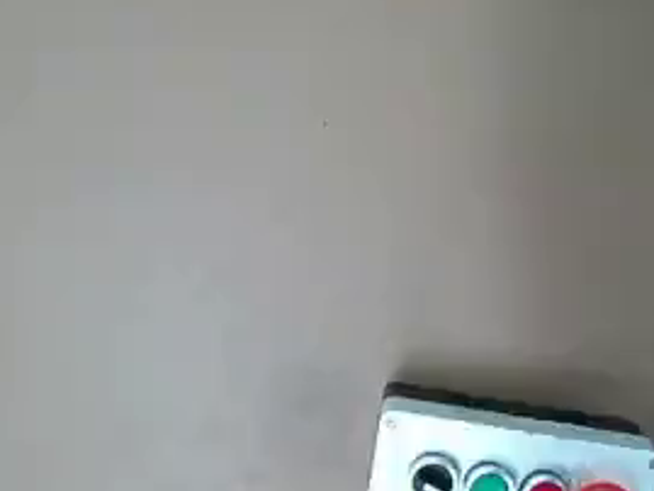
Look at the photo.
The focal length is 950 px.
Prompt: nearer the camera? the control box @ 514,484 or the surface at 161,419
[a] the control box @ 514,484
[b] the surface at 161,419
Response: a

Prompt: 1000 millimetres: is the surface at 200,93 farther than that from the camera?
[a] No
[b] Yes
Response: a

Prompt: What's the camera depth reading for the surface at 633,271?
[a] 591 millimetres
[b] 2068 millimetres
[c] 1105 millimetres
[d] 316 millimetres
Response: a

Prompt: depth of the surface at 210,74
[a] 879 millimetres
[b] 597 millimetres
Response: b

Prompt: What distance is there between the surface at 567,380 and the control box @ 514,484?
[a] 96 millimetres
[b] 24 millimetres
[c] 60 millimetres
[d] 38 millimetres
Response: a

Prompt: What's the z-distance of the surface at 567,380 from the camera?
[a] 293 millimetres
[b] 1231 millimetres
[c] 601 millimetres
Response: c

Prompt: I'd like the distance from the camera to the surface at 635,358.
[a] 596 millimetres
[b] 301 millimetres
Response: a

